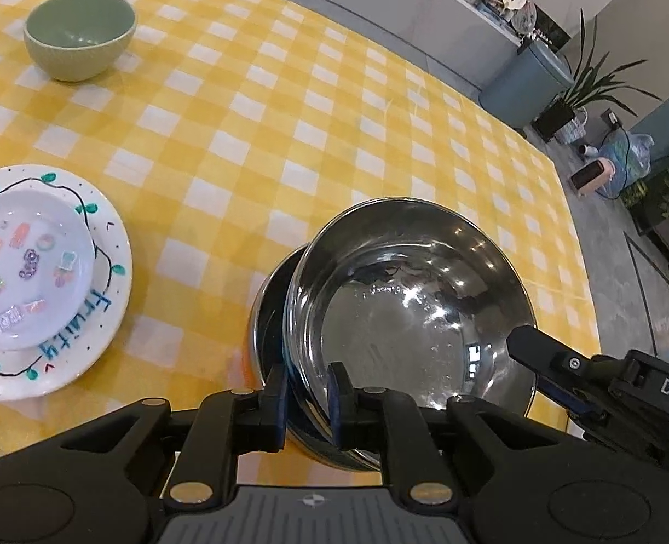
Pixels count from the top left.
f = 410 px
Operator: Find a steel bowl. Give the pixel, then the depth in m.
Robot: (412, 305), 0.199 metres
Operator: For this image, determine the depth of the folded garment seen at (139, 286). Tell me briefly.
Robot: I can't tell, because I don't see any folded garment.
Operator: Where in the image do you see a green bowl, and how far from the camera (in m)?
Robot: (79, 34), 0.256 metres
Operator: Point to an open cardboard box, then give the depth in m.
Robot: I can't answer that: there isn't an open cardboard box in the photo.
